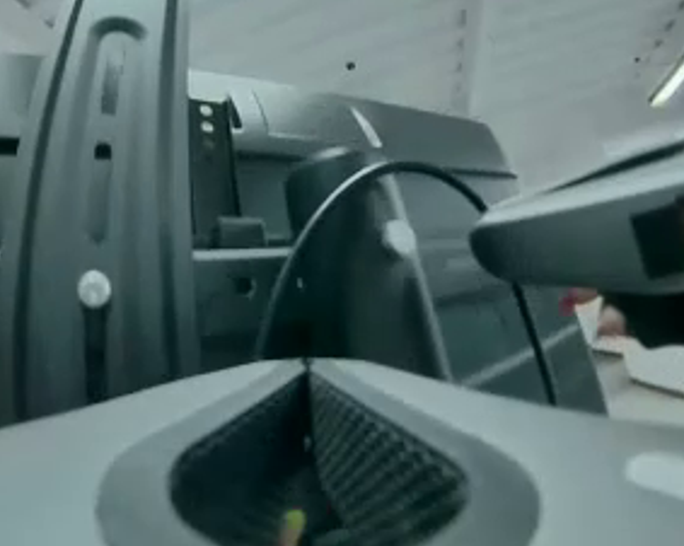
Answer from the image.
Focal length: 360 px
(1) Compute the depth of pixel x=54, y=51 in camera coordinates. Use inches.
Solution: 4.7 inches
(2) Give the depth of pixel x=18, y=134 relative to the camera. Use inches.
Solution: 7.7 inches
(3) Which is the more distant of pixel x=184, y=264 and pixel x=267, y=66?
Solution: pixel x=267, y=66
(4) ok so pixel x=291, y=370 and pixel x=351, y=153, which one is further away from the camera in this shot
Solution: pixel x=351, y=153
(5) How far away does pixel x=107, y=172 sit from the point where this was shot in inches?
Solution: 5.0 inches
